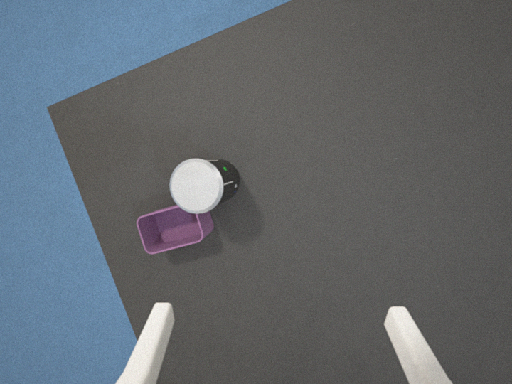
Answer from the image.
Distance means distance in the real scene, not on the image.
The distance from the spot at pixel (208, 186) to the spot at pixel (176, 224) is 16.5 centimeters.
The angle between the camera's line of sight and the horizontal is 81 deg.
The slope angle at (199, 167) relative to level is 0 deg.
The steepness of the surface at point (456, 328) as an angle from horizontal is 0 deg.
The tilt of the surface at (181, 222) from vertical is 90 deg.
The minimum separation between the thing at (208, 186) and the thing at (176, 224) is 0.8 centimeters.
